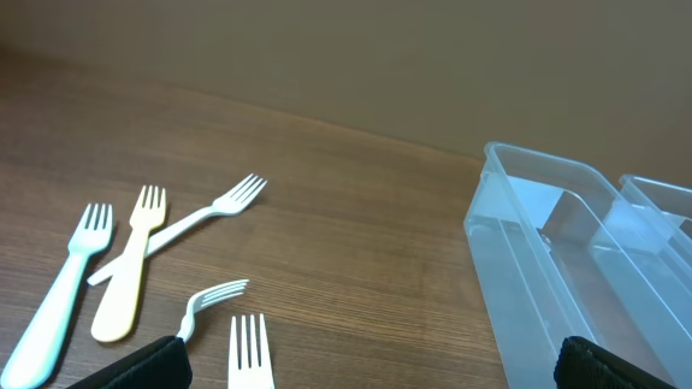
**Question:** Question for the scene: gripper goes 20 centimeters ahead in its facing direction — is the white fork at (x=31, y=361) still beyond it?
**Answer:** No

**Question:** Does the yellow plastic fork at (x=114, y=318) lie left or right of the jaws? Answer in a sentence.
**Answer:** In this image, the yellow plastic fork at (x=114, y=318) sits on the gripper's left.

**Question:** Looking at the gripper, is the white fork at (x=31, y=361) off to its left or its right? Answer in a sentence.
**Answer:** To bring the tool in line with the white fork at (x=31, y=361), nudge it left.

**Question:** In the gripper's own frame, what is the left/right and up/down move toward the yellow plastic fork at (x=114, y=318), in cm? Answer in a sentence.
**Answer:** Aligning the claw with the yellow plastic fork at (x=114, y=318) in the gripper's frame takes 16.8 centimeters to the left and 9.5 centimeters down.

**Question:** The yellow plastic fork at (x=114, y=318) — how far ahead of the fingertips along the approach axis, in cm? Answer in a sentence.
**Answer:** Depth-wise, along the approach, the yellow plastic fork at (x=114, y=318) lies in front of the fingers by 12.4 centimeters.

